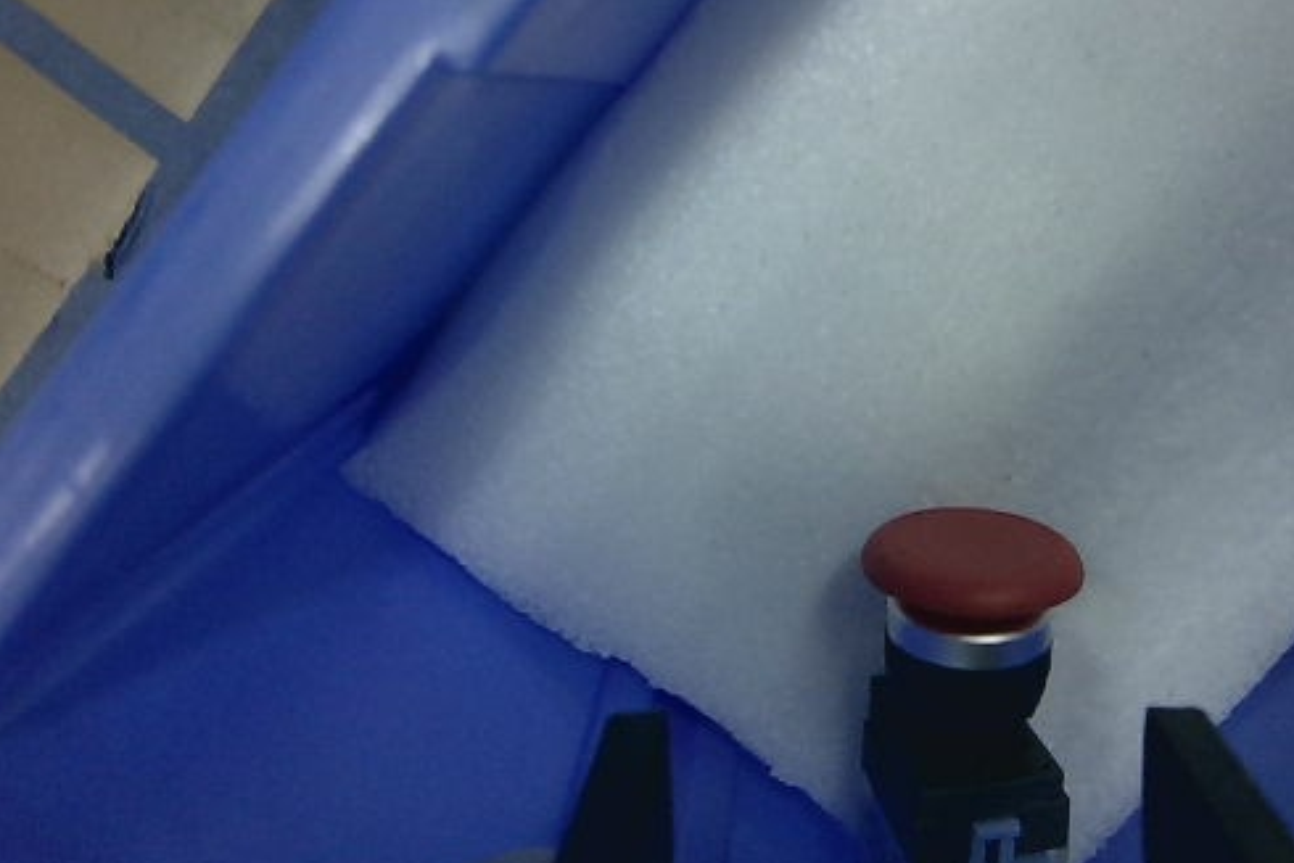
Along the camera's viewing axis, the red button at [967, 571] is 20.8 centimetres out.
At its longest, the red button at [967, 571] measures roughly 3.7 centimetres.
